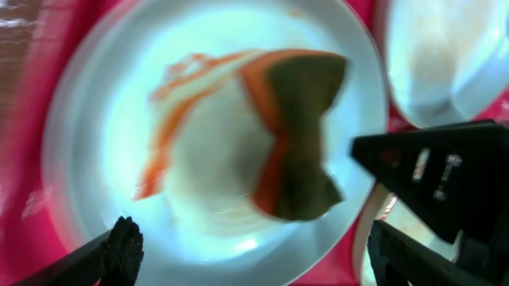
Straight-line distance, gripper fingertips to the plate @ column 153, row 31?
98 millimetres from the fingertips.

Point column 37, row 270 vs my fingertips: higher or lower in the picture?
In the picture, point column 37, row 270 appears lower than the fingertips.

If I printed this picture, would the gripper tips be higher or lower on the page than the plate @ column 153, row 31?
In the picture, the gripper tips appear lower than the plate @ column 153, row 31.

